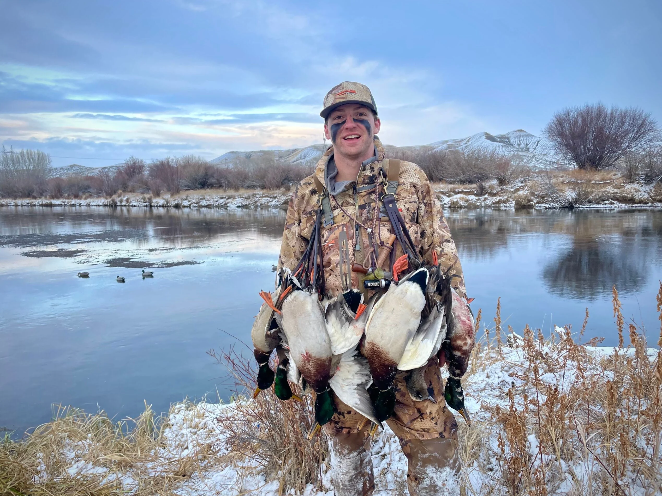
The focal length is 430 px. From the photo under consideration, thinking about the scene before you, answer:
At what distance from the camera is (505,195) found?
27.6 meters

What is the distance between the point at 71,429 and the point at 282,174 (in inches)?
1415

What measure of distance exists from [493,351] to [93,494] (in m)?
3.94

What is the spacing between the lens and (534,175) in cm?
3009

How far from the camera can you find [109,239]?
15.8 m

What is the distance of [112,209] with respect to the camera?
35172 mm

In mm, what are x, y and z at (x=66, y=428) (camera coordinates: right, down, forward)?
(-2316, 1581, 3732)

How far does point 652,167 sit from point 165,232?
2787 centimetres

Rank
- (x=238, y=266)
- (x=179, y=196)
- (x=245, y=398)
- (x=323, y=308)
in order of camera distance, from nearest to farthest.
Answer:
1. (x=323, y=308)
2. (x=245, y=398)
3. (x=238, y=266)
4. (x=179, y=196)

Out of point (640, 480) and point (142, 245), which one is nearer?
point (640, 480)

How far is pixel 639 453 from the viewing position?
2424 millimetres

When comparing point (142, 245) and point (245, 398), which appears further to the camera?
point (142, 245)

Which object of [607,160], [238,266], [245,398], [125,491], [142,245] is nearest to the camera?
[125,491]

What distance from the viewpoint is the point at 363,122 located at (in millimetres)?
2403

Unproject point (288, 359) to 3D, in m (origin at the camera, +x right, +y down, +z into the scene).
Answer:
(-0.21, 0.57, 2.17)

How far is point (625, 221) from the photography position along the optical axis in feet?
53.9

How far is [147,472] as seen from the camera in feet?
10.2

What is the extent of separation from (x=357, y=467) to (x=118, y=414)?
3196 millimetres

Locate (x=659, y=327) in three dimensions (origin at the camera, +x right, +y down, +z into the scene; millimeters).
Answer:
(4585, 1114, 5977)

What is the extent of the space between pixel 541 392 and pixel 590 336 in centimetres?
280

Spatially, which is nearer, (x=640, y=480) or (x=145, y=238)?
(x=640, y=480)

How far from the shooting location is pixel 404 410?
2108mm

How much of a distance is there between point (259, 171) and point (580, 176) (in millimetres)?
26853
